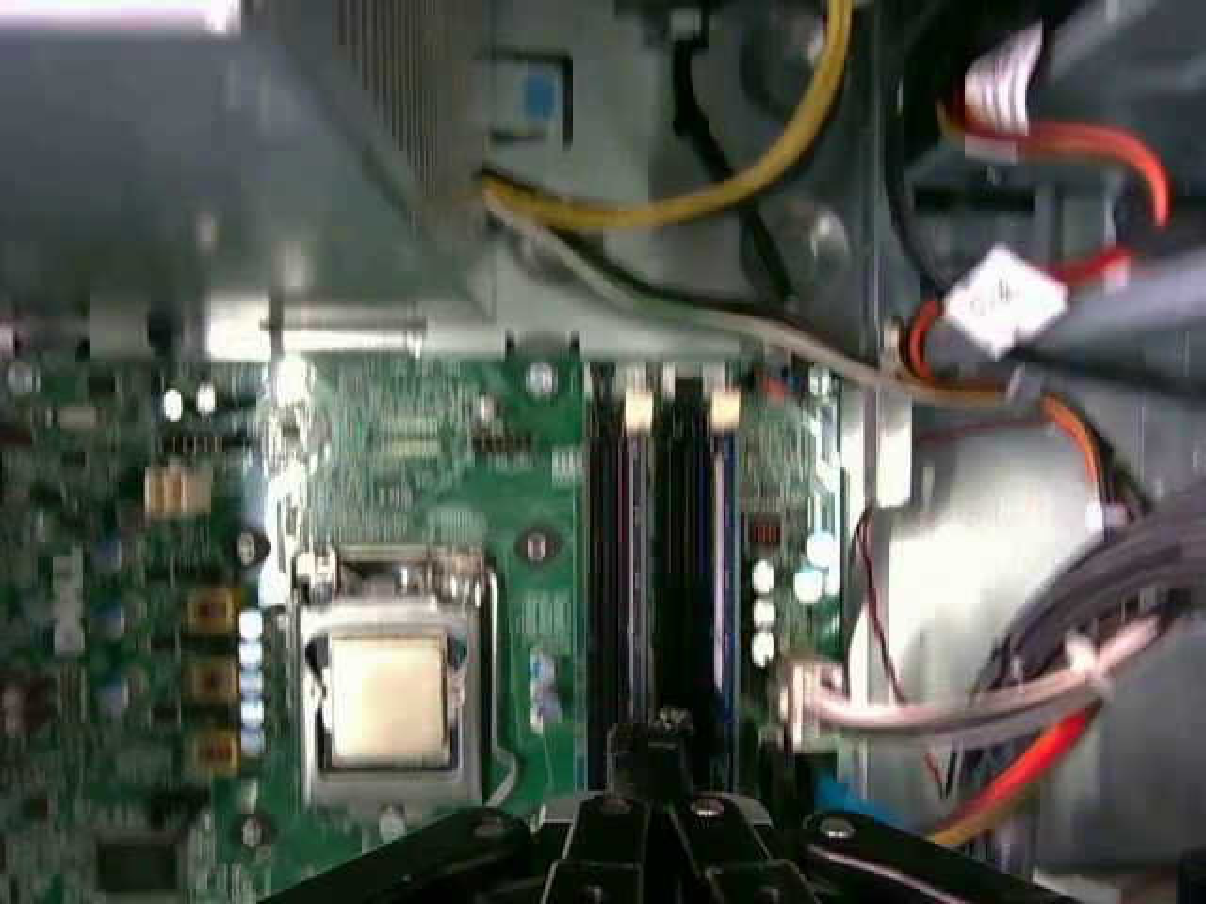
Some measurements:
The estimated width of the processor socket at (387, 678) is 3.0 centimetres.
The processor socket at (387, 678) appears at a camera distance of 19.0 centimetres.
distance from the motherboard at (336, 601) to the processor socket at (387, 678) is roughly 2.4 centimetres
